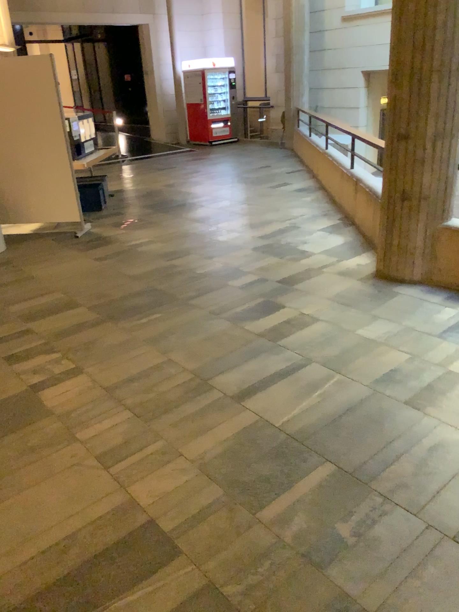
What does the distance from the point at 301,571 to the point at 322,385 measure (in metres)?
1.18

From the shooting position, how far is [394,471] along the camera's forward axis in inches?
85.4

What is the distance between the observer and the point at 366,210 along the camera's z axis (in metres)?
4.71

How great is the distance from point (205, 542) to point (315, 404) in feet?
3.30

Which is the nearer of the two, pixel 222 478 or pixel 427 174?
pixel 222 478

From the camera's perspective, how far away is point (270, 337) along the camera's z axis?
11.0ft

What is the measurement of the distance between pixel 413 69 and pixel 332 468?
2785 mm

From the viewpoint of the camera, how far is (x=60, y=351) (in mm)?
3357

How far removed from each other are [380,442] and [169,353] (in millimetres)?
1429

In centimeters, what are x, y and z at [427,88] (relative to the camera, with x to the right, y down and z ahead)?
(136, -144, 346)

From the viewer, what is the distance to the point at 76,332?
11.8ft

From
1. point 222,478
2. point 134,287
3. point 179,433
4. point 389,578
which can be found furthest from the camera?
point 134,287

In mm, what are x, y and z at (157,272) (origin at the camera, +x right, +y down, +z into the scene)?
(-642, -243, 4613)

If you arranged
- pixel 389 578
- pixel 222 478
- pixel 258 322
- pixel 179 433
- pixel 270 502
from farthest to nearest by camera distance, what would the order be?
1. pixel 258 322
2. pixel 179 433
3. pixel 222 478
4. pixel 270 502
5. pixel 389 578

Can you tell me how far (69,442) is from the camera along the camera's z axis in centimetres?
248

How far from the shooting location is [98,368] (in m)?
3.13

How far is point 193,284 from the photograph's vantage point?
430 cm

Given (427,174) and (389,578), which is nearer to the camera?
(389,578)

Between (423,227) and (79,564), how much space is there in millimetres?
3182

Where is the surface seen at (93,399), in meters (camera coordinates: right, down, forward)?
(-0.75, 0.55, 2.82)

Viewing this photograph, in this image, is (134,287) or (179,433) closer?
(179,433)

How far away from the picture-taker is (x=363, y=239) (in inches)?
195

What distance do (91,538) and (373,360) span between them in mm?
1831
